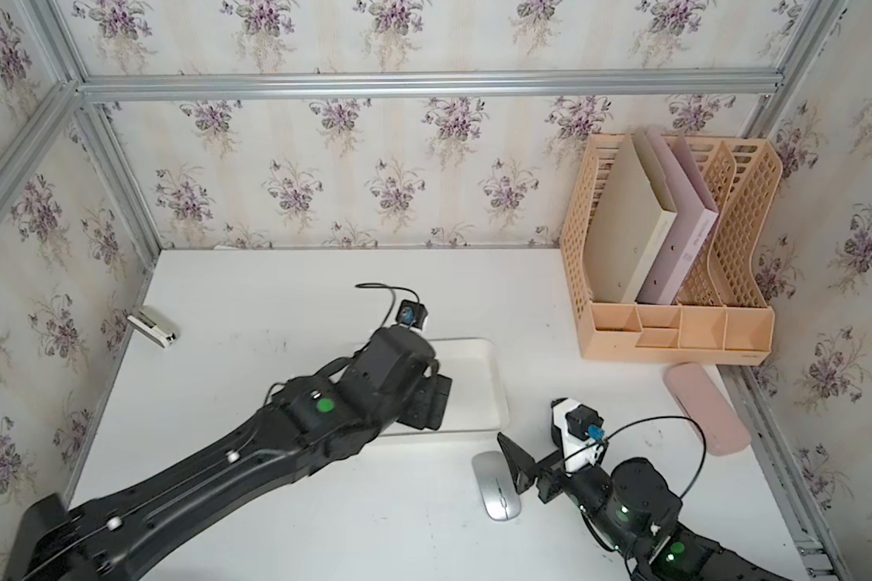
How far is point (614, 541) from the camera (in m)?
0.664
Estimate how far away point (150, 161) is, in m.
1.110
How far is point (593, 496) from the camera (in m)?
0.688
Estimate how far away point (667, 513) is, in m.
0.573
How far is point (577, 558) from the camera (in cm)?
82.7
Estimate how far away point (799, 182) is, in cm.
97.9
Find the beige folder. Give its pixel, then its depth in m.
(628, 220), 1.018 m
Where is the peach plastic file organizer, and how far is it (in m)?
(721, 312), 1.015 m
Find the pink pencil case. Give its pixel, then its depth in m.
(697, 392), 0.987 m
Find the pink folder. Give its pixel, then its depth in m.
(693, 222), 0.882 m
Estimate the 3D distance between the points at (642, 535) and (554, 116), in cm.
74.1
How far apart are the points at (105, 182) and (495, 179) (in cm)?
75.9
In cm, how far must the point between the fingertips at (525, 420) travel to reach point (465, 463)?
17.7
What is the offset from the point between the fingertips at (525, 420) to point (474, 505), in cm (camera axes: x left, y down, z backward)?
6.2, 14.9, -8.4
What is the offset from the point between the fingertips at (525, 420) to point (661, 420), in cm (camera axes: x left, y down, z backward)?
-12.1, -3.1, 15.3
